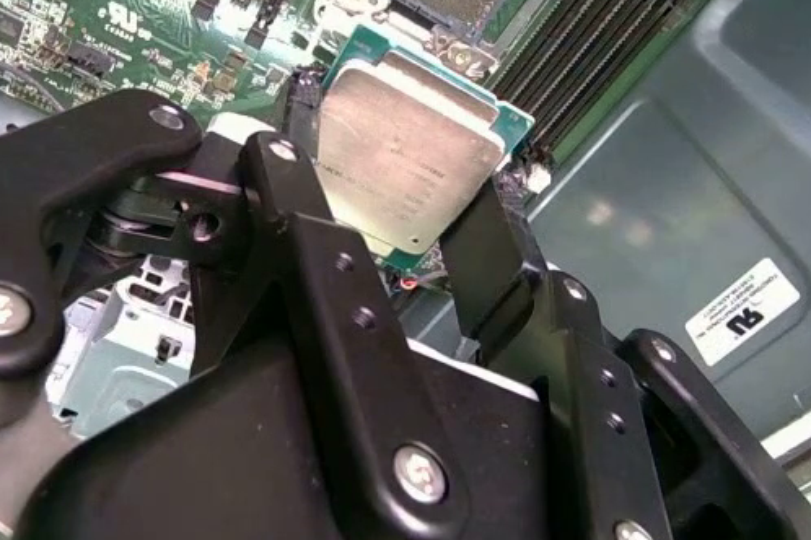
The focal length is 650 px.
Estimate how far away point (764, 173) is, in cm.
18.4
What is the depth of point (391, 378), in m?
0.073
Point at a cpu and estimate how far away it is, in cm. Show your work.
Position in the image: (403, 148)
Edge pixels: (319, 106), (472, 197)
Apparent size = √((472 − 319)² + (197 − 106)²) = 178 px
Physical size ≈ 4.2 cm
Distance from the camera = focal length × physical size / apparent size = 650 × 4.2 / 178 = 15.3 cm
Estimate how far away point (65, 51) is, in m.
0.249
